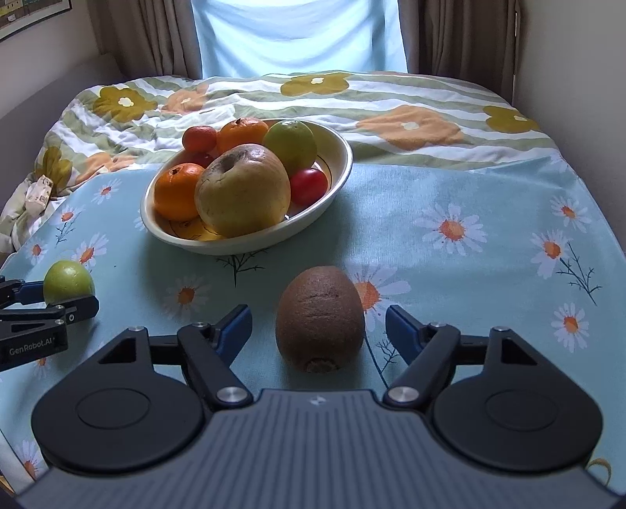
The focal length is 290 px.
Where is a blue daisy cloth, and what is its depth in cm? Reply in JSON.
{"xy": [513, 244], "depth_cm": 20.1}
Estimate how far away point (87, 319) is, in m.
0.190
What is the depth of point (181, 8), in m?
1.035
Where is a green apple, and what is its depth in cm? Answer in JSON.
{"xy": [290, 140], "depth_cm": 24.8}
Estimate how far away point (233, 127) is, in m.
0.271
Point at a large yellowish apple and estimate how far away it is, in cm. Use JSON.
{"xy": [242, 191], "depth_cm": 18.4}
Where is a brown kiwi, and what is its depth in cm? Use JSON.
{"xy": [320, 320], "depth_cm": 11.7}
